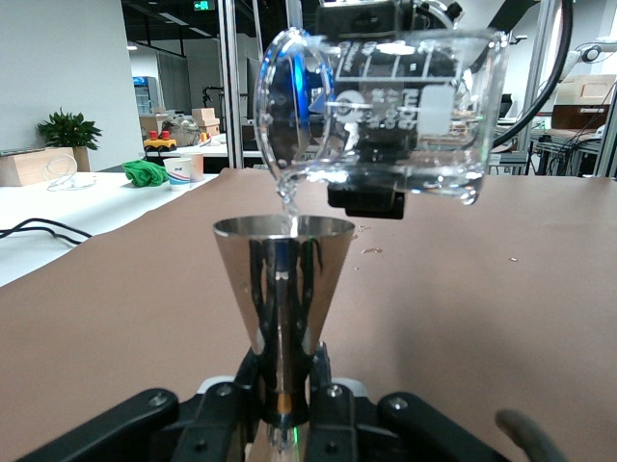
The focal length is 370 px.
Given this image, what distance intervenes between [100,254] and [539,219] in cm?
79.1

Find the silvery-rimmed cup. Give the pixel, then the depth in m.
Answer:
(284, 279), 0.105 m

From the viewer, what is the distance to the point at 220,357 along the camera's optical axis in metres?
0.34

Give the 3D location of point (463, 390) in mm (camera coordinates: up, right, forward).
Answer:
(-124, 121, 297)

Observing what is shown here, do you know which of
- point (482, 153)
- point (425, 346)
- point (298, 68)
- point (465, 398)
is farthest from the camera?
point (425, 346)

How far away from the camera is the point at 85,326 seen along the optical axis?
0.39 metres

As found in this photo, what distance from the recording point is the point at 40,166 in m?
1.17

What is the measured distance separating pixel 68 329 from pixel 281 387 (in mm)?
353

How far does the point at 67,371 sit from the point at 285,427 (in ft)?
0.94

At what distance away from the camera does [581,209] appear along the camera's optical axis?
80.0 cm

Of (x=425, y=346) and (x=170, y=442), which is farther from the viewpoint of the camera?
(x=425, y=346)

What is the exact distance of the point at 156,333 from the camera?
37.4 cm

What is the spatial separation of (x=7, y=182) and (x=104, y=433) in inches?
53.25

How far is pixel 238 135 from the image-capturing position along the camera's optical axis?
122.0cm

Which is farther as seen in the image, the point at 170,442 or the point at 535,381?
the point at 535,381

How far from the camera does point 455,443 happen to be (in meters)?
0.09

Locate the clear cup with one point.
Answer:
(386, 107)

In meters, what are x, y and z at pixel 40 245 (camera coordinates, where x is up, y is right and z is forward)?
(-0.018, -0.463, 0.634)

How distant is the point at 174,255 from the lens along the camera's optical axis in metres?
0.57
